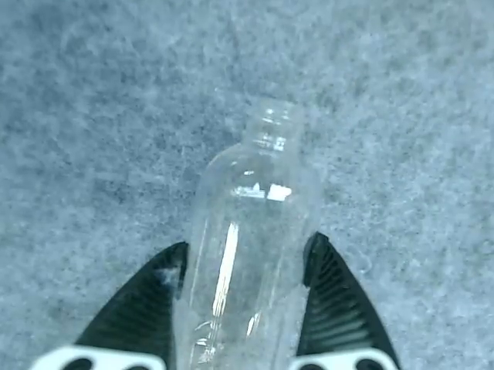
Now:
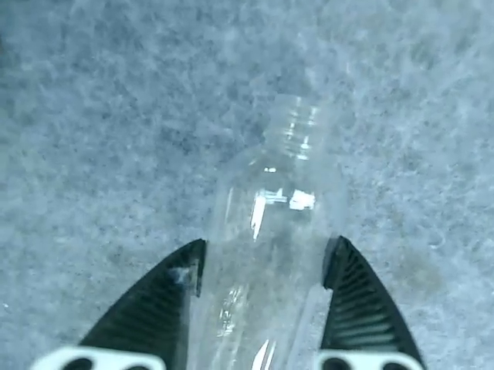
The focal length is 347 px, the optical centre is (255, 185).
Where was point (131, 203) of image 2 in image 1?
[69, 255]
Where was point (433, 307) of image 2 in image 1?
hidden
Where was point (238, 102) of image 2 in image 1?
[167, 151]
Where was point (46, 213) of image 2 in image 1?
out of view
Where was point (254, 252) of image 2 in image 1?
[194, 293]
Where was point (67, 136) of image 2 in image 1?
[2, 195]
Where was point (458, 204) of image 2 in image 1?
[380, 230]
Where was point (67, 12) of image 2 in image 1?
[0, 81]
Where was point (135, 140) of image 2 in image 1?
[70, 193]
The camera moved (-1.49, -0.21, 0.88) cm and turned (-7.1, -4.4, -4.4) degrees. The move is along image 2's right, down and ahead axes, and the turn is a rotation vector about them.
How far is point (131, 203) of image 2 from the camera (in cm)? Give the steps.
In image 1: (69, 255)
Lens distortion: small
Corrected for the turn = (69, 255) rotated by (7.1, 4.4, 4.4) degrees = (101, 197)
Parallax in x = 101 - 131 = -30 px
Pixels from centre = 101 - 255 = -154 px
Depth = (focal length × move right - pixels from centre × move ahead) / parallax = (347 × (-1.49) - (-154) × 0.88) / (-30) = (-517.03 - (-135.52)) / (-30) = -381.51 / (-30) = 12.7 cm
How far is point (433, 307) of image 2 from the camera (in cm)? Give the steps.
In image 1: hidden, so can't triangulate
Depth ≈ 14.7 cm
